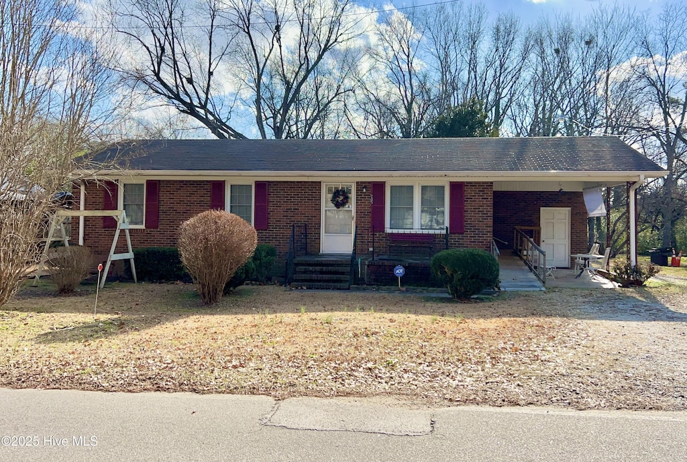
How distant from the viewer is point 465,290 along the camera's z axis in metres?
9.59

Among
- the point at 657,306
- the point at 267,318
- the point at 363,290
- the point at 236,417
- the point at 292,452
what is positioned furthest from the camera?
the point at 363,290

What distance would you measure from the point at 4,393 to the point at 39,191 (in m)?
4.90

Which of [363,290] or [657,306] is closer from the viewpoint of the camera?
[657,306]

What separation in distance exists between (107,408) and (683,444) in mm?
4695

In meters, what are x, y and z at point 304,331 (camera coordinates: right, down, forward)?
(-0.57, 1.46, 6.69)

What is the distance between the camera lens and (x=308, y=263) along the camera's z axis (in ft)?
39.2

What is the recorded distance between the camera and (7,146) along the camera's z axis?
761 cm

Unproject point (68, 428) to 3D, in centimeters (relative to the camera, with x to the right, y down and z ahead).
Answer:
(-221, 159, 372)

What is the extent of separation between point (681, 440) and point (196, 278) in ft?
25.2

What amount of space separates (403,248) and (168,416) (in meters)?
9.40

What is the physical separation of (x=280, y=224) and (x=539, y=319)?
7.74 m

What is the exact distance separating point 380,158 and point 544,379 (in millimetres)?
9799

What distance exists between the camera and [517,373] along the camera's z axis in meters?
4.98

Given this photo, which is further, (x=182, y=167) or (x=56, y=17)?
(x=182, y=167)

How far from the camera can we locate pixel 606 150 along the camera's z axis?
44.2 ft

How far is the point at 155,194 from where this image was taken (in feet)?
44.5

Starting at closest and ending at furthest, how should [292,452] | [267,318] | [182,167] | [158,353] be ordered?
[292,452] → [158,353] → [267,318] → [182,167]

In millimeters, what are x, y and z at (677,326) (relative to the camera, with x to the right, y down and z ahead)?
(5270, 1504, 7305)

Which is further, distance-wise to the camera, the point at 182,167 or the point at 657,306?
the point at 182,167

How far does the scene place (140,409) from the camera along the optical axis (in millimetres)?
4133

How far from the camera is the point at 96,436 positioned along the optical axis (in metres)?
3.61

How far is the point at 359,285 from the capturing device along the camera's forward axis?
36.7 ft
